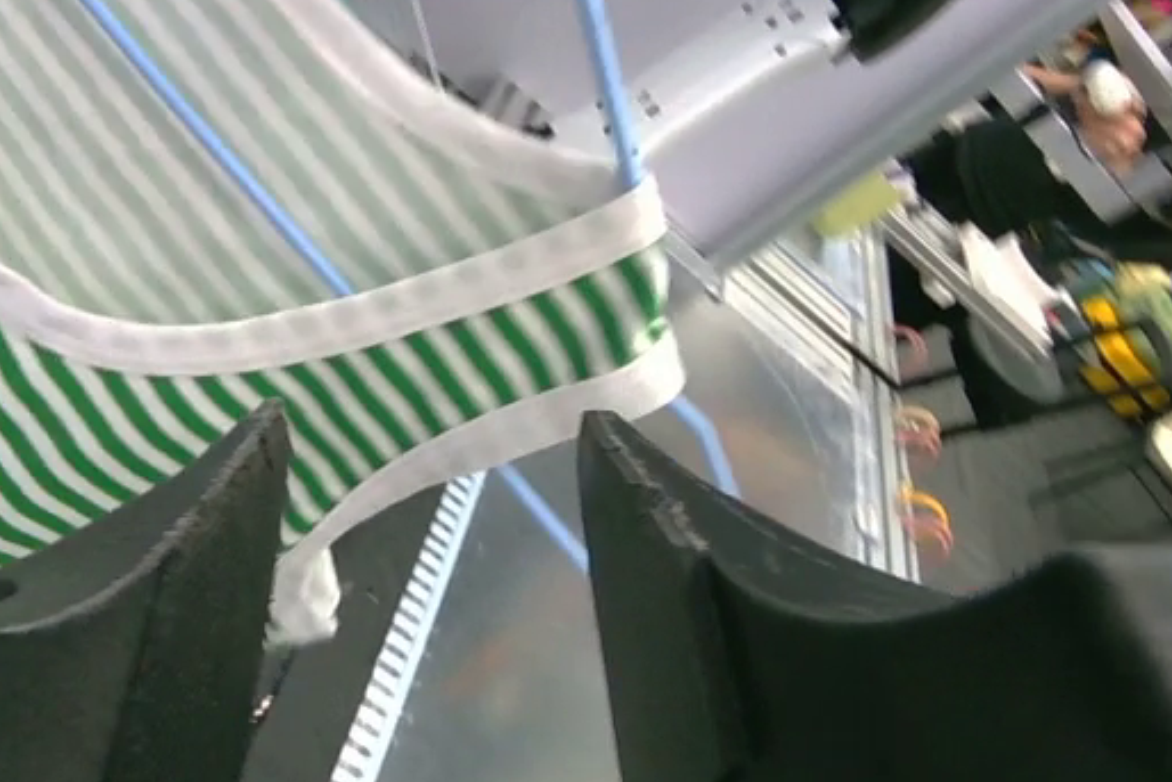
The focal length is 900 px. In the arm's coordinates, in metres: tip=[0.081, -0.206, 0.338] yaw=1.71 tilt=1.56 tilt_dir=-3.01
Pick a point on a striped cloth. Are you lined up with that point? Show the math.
Striped cloth: pixel (10, 299)
Spot straight below the gripper: (6, 768)
Offset right in the image ≈ -0.065 m
Offset up in the image ≈ 0.065 m
Image right, in the arm's axes = (cos(yaw), sin(yaw)) = (cos(1.71), sin(1.71)) = (-0.139, 0.990)
Image up, in the arm's axes = (-sin(yaw), cos(yaw)) = (-0.990, -0.139)
Move = offset right × image right + offset up × image up = -0.065 × (-0.139, 0.990) + 0.065 × (-0.990, -0.139) = (-0.055, -0.073) m
Goal = tip + move = (0.081, -0.206) + (-0.055, -0.073) = (0.026, -0.279) m
Distance to move = √((-0.055)² + (-0.073)²) = 0.091 m
Lined up (within 0.02 m)? 0.091 ≥ 0.02, so no
